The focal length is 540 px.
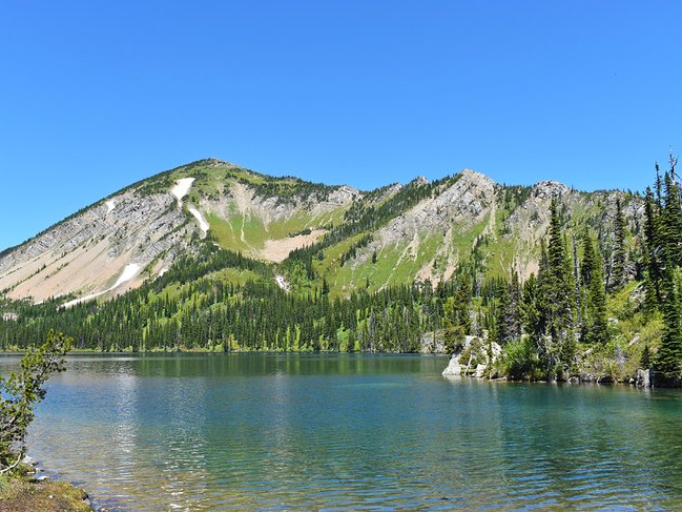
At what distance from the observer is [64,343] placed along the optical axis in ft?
98.6

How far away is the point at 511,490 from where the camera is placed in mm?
30019

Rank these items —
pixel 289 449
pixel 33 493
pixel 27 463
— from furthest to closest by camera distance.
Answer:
pixel 289 449, pixel 27 463, pixel 33 493

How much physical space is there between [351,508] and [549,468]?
50.9 feet

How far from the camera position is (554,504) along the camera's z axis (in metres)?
27.4

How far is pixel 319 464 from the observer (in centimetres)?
3707

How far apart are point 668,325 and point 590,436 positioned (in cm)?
4276

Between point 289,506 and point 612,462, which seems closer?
point 289,506

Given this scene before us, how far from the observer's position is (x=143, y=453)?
4089cm

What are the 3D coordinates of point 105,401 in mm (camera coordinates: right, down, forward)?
(-33287, 20490, 75639)

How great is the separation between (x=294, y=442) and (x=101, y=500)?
1927 cm

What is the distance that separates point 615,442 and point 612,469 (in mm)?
9824

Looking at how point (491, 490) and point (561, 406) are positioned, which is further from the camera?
point (561, 406)

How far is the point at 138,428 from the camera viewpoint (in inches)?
2082

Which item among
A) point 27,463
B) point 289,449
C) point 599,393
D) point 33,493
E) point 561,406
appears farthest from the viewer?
point 599,393

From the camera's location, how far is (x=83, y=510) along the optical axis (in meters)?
24.7

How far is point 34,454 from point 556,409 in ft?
174

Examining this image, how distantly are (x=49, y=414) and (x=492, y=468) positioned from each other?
5095 cm

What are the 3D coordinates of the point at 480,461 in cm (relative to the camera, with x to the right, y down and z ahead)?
(963, 1413, 3751)

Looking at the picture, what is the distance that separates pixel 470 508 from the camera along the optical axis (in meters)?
26.8

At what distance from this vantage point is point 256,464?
122 ft

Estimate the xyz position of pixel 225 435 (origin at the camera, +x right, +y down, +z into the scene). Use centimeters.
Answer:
(-1039, 1612, 4828)

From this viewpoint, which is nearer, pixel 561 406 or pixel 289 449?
pixel 289 449
